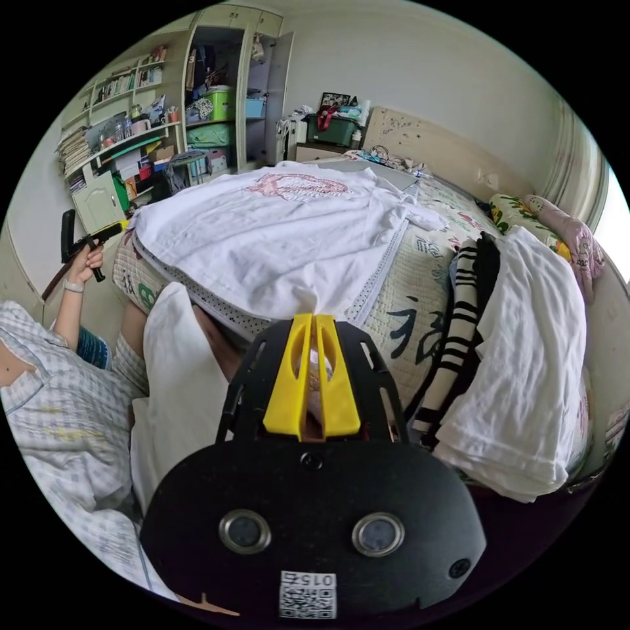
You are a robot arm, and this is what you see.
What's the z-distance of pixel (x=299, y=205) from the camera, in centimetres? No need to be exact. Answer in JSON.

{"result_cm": 35}

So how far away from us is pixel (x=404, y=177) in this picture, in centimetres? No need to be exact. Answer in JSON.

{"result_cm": 96}

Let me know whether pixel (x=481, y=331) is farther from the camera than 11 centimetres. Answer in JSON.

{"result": true}

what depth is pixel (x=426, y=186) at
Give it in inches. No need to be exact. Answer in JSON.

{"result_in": 39}

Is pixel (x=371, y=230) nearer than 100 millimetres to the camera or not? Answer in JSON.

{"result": false}

